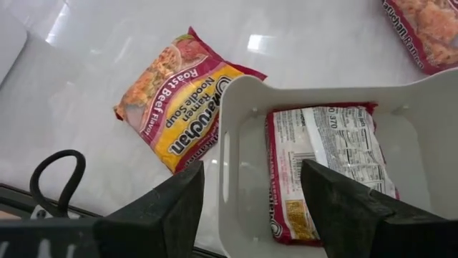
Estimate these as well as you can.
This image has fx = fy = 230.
What left-right shift would put the TCP in line with the white bin @ (416, 115)? I need it in centimeters.
Answer: 17.4 cm to the right
By how much should the gripper move forward to bring its tips level with the orange-red Maruchan packet @ (167, 107)? I need it in centimeters.
Answer: around 13.7 cm
For alignment with the orange-red Maruchan packet @ (167, 107), is a rightward move of the end effector required?
Answer: no
Depth reading at the white bin @ (416, 115)? I need it in centimeters.
Answer: around 22.8 cm
